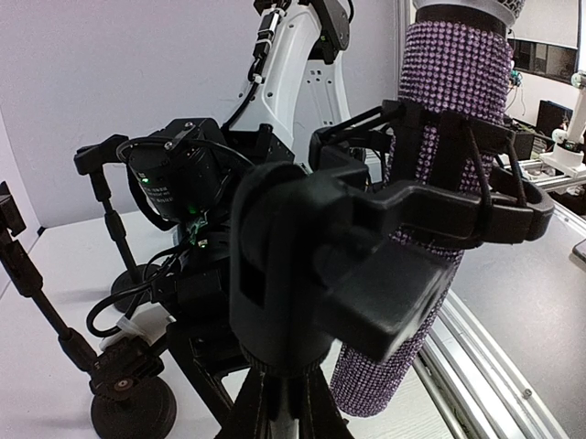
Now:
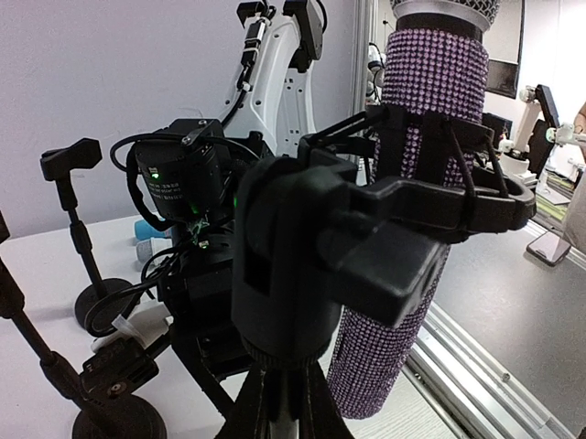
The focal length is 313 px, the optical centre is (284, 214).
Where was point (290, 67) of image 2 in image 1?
[314, 58]
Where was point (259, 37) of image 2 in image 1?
[272, 29]
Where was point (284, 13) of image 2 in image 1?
[299, 2]
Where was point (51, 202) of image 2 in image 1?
hidden
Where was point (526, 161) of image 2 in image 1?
[581, 153]
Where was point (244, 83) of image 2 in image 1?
[256, 75]
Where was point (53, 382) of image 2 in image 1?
[69, 355]
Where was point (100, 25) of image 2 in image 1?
[136, 23]
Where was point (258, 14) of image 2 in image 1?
[274, 5]
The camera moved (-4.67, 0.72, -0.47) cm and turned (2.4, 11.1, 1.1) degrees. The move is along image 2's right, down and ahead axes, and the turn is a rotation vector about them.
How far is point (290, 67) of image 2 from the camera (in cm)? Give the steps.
In image 1: (314, 58)
Lens distortion: too large to triangulate
Depth ≈ 42.4 cm
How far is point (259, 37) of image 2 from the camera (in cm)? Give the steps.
In image 1: (272, 29)
Lens distortion: too large to triangulate
Depth ≈ 30.7 cm
